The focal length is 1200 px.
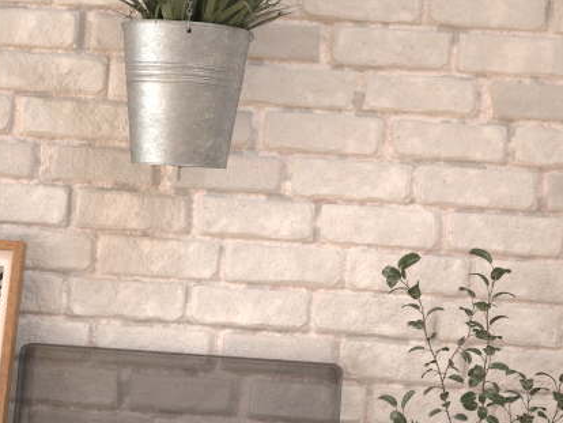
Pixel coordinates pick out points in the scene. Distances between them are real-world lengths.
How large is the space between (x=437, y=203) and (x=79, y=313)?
600 millimetres

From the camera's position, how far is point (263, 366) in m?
1.93

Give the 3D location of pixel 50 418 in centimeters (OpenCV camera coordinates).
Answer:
(-37, 33, 195)

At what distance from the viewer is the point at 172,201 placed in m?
1.94

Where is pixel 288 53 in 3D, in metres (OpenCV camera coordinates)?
(0.01, -0.25, 1.92)

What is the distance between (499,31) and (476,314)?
17.8 inches

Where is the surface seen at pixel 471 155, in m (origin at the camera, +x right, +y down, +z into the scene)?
(0.30, -0.09, 1.91)

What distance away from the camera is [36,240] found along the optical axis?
1.96 metres

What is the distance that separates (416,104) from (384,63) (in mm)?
84

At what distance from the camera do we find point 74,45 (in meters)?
1.95

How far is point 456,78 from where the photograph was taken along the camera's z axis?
1.91 metres

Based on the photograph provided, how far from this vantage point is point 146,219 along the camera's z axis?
6.38ft

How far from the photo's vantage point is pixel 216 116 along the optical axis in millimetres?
1706

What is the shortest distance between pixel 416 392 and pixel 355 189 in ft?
1.10

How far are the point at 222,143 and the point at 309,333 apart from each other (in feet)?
1.26

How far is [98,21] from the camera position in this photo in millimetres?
1941

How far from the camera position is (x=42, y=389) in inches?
76.8

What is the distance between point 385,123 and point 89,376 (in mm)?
622
